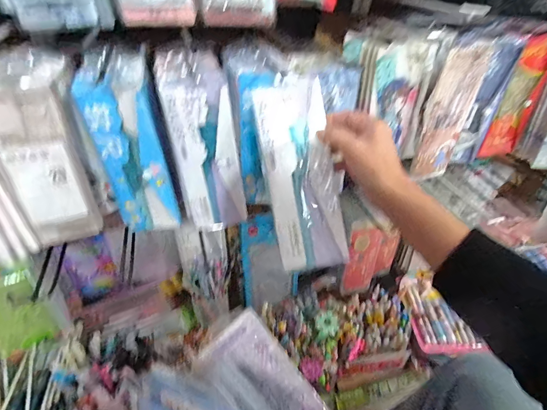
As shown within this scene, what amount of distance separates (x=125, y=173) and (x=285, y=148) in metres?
0.226

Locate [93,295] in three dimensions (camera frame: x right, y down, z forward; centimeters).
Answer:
(-40.3, 20.4, 76.3)

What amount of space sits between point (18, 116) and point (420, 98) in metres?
0.575

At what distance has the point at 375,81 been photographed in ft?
1.604

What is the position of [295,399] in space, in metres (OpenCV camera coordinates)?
(0.023, 0.203, 0.341)

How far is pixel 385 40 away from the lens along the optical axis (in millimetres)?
526

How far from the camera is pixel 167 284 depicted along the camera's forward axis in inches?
29.07

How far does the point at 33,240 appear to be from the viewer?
0.464 meters

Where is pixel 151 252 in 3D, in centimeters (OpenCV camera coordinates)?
(-27.2, 10.8, 76.0)

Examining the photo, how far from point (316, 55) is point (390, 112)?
0.467 ft

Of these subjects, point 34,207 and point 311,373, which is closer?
point 34,207

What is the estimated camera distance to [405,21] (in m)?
0.493

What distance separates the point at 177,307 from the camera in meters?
0.725

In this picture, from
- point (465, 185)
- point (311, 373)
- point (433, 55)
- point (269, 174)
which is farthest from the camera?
point (465, 185)

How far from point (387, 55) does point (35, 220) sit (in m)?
0.525

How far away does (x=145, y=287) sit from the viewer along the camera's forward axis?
811 mm

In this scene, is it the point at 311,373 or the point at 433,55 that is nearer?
the point at 433,55

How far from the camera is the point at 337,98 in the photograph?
19.88 inches

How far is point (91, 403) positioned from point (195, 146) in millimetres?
463

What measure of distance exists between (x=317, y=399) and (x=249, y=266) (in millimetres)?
375

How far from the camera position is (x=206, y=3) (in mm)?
388

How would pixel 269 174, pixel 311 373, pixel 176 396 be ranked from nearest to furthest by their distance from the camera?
pixel 176 396 → pixel 269 174 → pixel 311 373
